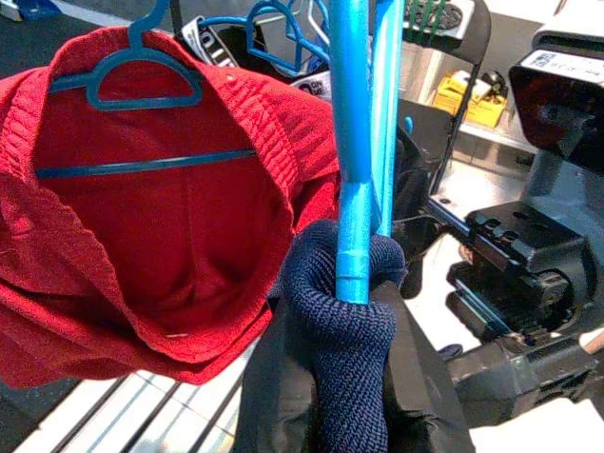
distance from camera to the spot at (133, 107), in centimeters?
roughly 26.1cm
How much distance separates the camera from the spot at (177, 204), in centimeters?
roughly 32.1cm
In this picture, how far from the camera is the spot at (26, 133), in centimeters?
roughly 21.3cm
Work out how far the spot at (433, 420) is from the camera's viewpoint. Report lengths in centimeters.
roughly 6.1cm
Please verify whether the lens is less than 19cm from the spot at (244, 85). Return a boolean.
false
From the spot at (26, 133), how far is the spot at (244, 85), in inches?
roughly 5.0in
